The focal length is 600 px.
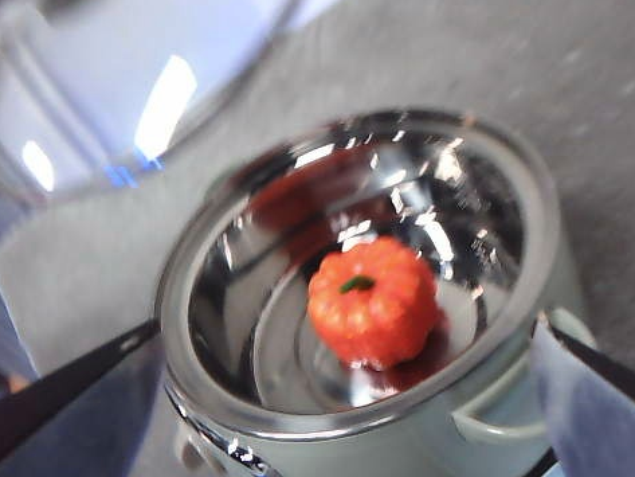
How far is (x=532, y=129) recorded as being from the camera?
54.2 centimetres

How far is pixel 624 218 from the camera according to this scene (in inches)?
17.34

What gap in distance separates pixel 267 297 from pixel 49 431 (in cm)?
35.3

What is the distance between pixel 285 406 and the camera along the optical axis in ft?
1.27

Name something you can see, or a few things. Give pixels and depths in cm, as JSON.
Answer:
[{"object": "steamer", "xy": [371, 469], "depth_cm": 28.0}]

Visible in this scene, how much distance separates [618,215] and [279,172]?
25.4 cm

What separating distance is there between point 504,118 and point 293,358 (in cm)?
31.4

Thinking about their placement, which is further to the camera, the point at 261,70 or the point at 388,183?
the point at 261,70

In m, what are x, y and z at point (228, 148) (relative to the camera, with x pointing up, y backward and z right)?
(0.109, -0.731, -0.106)

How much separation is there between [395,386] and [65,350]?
1.174 ft

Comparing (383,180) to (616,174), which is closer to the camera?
(383,180)

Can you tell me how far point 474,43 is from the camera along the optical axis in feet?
2.23

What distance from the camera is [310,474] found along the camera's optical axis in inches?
11.29

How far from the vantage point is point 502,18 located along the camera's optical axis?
69.3 cm

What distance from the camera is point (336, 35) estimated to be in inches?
32.73

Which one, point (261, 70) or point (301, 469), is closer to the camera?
point (301, 469)

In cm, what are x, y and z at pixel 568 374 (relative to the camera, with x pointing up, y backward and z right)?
(-2.5, -11.1, 4.6)

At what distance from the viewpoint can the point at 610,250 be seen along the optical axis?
0.43 meters
